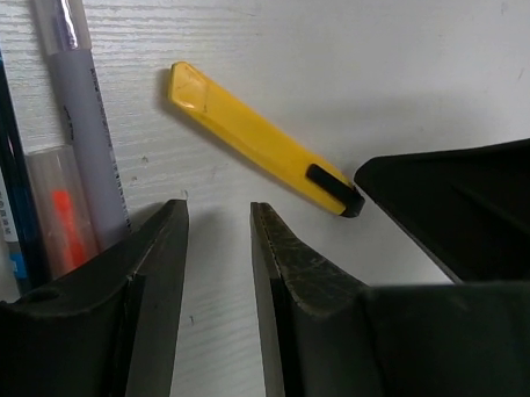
the yellow utility knife span across: 0.014 metres.
